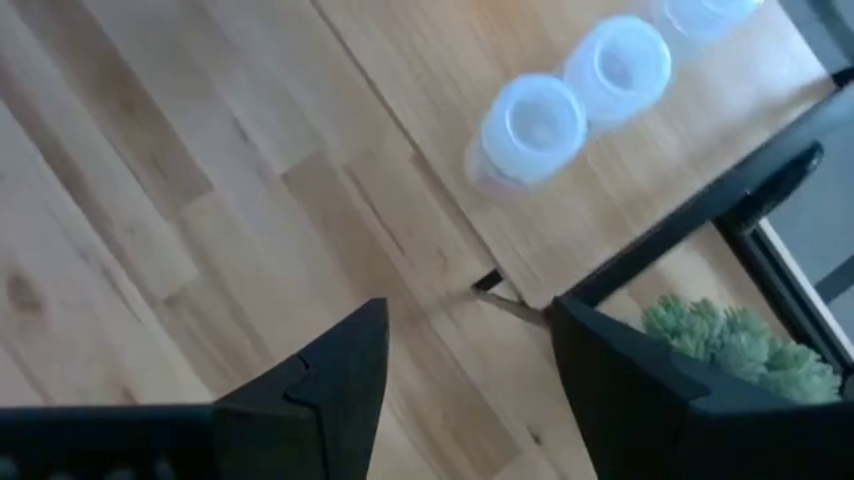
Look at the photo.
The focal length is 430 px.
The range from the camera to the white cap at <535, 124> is 14.8 centimetres.
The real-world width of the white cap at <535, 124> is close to 3.5 centimetres.
